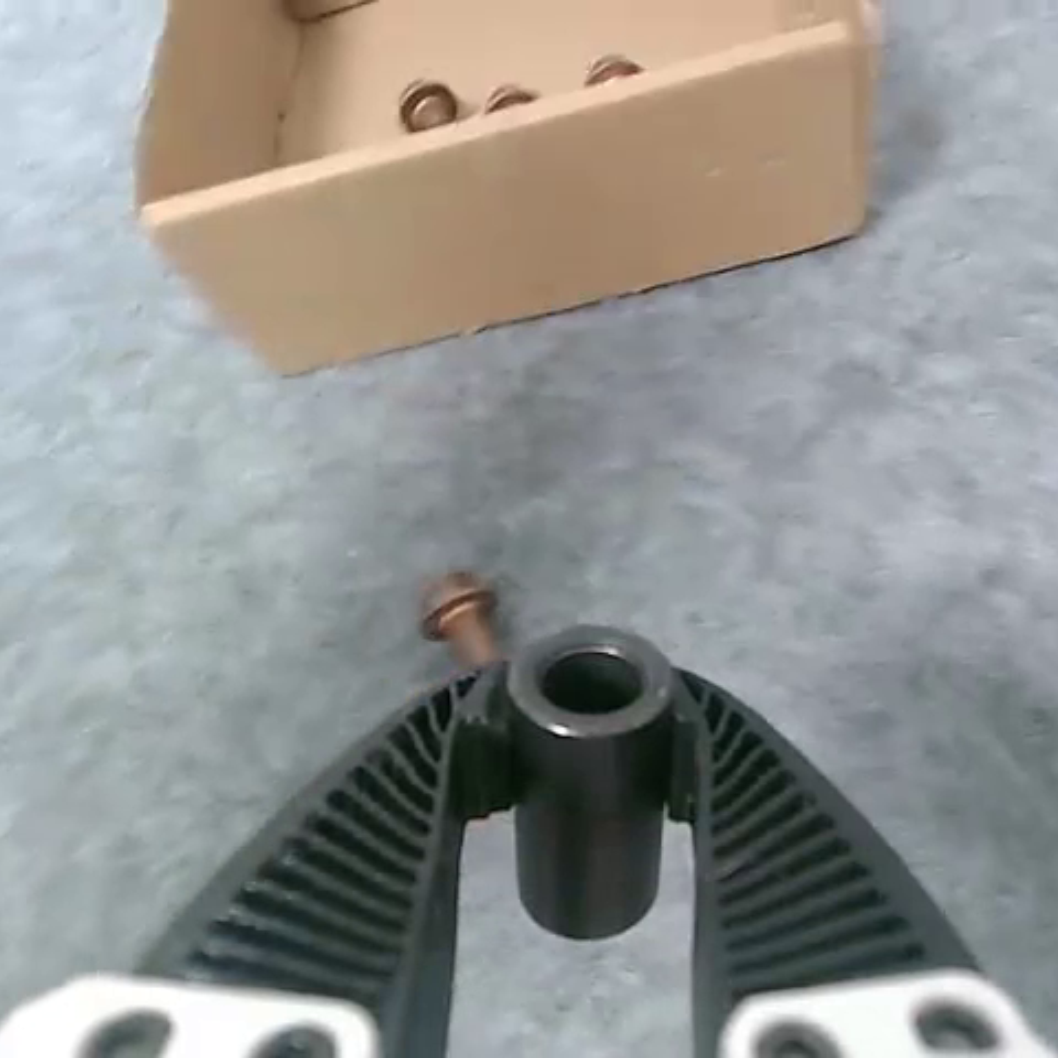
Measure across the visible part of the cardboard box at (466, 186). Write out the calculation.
Real size ≈ 19.8 cm
Edges: (137, 186), (867, 186)
Size in pixels = 867 - 137 = 730 px
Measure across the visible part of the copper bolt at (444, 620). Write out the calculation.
Real size ≈ 1.7 cm
Edges: (421, 623), (489, 617)
Size in pixels = √((489 - 421)² + (623 - 617)²) = 68 px
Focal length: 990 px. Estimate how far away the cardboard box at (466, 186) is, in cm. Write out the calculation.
Depth = focal length × real size / size in pixels = 990 × 19.8 / 730 = 26.9 cm
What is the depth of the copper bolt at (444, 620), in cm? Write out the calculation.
Depth = focal length × real size / size in pixels = 990 × 1.7 / 68 = 24.8 cm
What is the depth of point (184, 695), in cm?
26.3
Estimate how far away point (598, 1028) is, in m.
0.21
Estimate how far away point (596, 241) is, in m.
0.28
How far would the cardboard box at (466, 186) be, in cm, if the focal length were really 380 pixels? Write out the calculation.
Depth = focal length × real size / size in pixels = 380 × 19.8 / 730 = 10.3 cm
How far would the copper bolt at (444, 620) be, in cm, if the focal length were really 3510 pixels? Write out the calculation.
Depth = focal length × real size / size in pixels = 3510 × 1.7 / 68 = 87.8 cm
